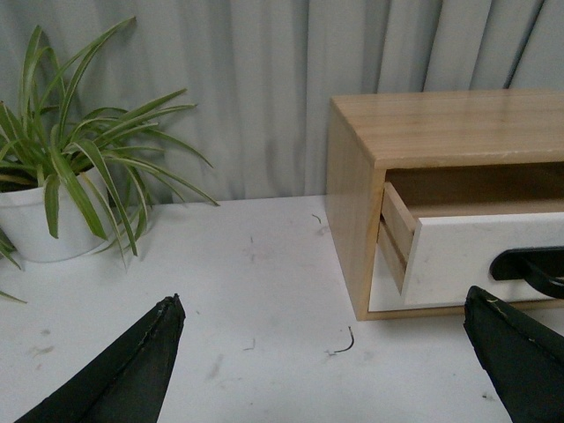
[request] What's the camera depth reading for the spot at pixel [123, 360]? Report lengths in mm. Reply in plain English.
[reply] The range from the camera to the spot at pixel [123, 360] is 72 mm.
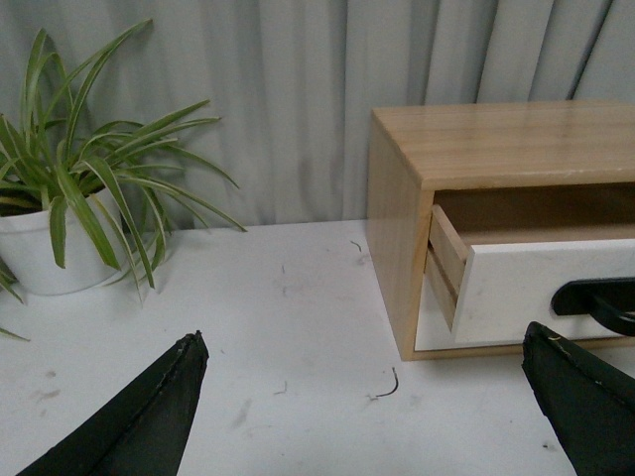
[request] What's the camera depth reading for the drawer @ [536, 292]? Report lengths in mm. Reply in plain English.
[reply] The range from the camera to the drawer @ [536, 292] is 262 mm.
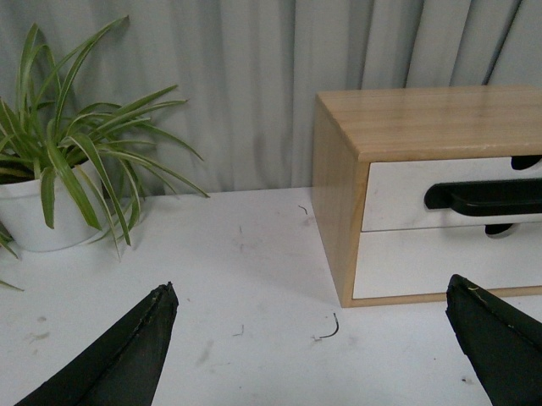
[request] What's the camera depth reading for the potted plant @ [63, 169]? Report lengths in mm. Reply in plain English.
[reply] The range from the camera to the potted plant @ [63, 169] is 449 mm.
